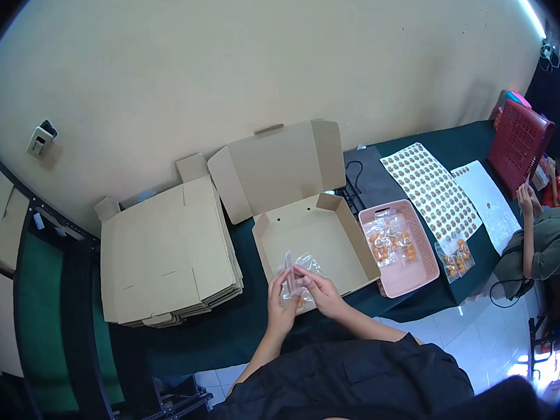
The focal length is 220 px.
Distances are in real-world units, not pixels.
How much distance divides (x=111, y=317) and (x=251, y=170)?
0.685 m

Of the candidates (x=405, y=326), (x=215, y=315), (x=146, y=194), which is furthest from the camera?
(x=405, y=326)

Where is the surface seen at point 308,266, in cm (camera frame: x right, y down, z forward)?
(9.4, 18.7, 69.3)

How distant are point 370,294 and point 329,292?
34.0 centimetres

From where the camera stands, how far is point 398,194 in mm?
761

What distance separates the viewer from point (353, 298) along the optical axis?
638 millimetres

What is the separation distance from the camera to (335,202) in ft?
2.544

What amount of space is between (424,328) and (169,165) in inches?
69.57

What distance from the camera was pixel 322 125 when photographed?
2.313ft

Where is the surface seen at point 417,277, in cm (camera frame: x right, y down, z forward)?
(50.8, 24.9, 64.4)

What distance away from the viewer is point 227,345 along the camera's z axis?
24.37 inches

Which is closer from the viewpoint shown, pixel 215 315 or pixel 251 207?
pixel 215 315

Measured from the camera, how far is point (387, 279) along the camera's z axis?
0.651 meters

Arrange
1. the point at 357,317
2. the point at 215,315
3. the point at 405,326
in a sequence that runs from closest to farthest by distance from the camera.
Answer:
the point at 357,317 → the point at 215,315 → the point at 405,326

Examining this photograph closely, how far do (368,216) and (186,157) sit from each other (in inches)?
26.23

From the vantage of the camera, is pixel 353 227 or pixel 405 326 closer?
pixel 353 227

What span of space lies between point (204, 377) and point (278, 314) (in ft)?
4.279

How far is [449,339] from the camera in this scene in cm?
98.7

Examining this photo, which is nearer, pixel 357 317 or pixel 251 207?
pixel 357 317

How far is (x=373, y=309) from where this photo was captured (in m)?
0.653

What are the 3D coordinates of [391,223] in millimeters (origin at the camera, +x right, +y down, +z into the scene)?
(420, 49, 732)

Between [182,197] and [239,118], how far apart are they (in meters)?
0.325

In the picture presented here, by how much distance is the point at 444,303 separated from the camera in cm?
58.1
